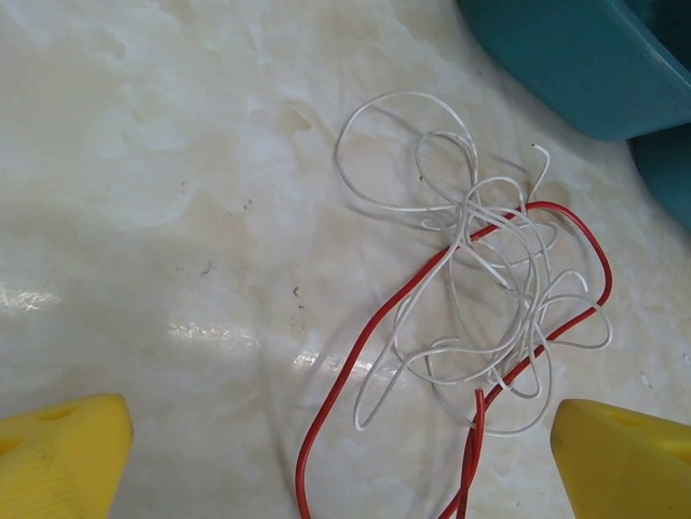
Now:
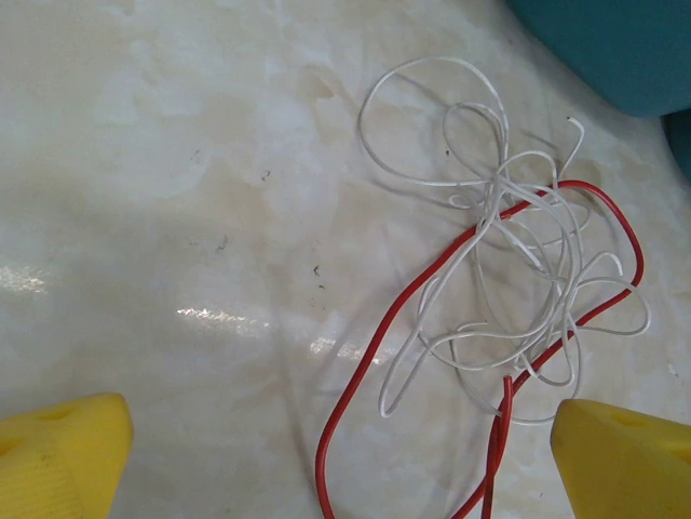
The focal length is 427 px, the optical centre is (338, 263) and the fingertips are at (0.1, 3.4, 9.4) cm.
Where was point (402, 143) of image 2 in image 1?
[377, 171]
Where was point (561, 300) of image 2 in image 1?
[527, 316]
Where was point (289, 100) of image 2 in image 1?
[270, 133]
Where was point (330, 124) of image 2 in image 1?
[309, 155]
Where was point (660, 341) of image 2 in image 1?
[632, 352]
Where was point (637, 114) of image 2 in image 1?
[601, 138]
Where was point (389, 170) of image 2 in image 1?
[363, 197]
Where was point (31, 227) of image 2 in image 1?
[27, 256]
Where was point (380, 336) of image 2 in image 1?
[356, 353]
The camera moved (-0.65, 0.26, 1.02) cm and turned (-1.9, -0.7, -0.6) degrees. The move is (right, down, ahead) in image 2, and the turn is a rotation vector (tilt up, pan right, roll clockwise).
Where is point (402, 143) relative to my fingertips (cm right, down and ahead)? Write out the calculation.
Match in image 1: (377, 171)
Lens distortion: small
Without the rotation = (377, 171) rotated by (1.9, 0.7, 0.6) degrees = (384, 156)
Shift in x = 384 − 402 = -18 px
Pixels from centre = 384 − 338 = 46 px
Depth = (focal length × move right − pixels from centre × move ahead) ÷ shift = (427 × (-0.65) − 46 × 1.02) ÷ (-18) = (-277.55 − 46.92) ÷ (-18) = -324.47 ÷ (-18) = 18.0 cm
Right of the camera = (x − centre x) × depth ÷ focal length = (402 − 338) × 18.0 ÷ 427 = 2.7 cm
Down from the camera = (y − centre y) × depth ÷ focal length = (143 − 263) × 18.0 ÷ 427 = -5.1 cm
Offset = (right, down, depth) − fingertips = (2.7, -5.1, 18.0) − (0.1, 3.4, 9.4) = (2.6, -8.5, 8.6) cm
Between the fingers? no
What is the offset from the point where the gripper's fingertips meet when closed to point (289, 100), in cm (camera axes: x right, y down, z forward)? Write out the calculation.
Match in image 1: (270, 133)
Lens distortion: small
Without the rotation = (270, 133) rotated by (1.9, 0.7, 0.6) degrees = (276, 117)
Shift in y = 117 − 100 = 17 px
Pixels from centre = 117 − 263 = -146 px
Depth = (focal length × move down − pixels from centre × move ahead) ÷ shift = (427 × 0.26 − (-146) × 1.02) ÷ 17 = (111.02 − (-148.92)) ÷ 17 = 259.94 ÷ 17 = 15.3 cm
Right of the camera = (x − centre x) × depth ÷ focal length = (289 − 338) × 15.3 ÷ 427 = -1.8 cm
Down from the camera = (y − centre y) × depth ÷ focal length = (100 − 263) × 15.3 ÷ 427 = -5.8 cm
Offset = (right, down, depth) − fingertips = (-1.8, -5.8, 15.3) − (0.1, 3.4, 9.4) = (-1.9, -9.2, 5.9) cm
Between the fingers? no
